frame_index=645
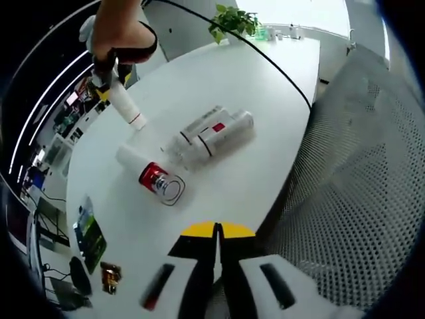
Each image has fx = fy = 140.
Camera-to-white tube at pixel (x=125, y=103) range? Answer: roughly 257 mm
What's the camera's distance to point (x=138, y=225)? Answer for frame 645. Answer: roughly 165 mm
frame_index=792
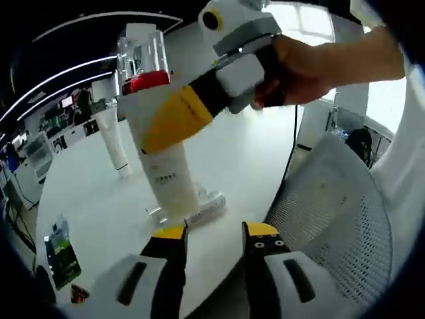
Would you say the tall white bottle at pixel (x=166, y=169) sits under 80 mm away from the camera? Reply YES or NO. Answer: NO
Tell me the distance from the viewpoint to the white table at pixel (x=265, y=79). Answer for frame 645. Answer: roughly 302 mm
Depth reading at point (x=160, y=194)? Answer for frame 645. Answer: roughly 161 mm
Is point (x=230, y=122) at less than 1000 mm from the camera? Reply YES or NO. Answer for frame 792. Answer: YES
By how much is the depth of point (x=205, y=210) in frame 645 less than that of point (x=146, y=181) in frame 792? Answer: 160 mm
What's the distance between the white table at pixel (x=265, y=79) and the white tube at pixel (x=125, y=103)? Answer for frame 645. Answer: roughly 350 mm
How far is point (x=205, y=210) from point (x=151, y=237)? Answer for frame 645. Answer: roughly 84 mm
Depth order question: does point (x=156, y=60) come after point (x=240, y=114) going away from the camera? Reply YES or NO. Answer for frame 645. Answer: YES
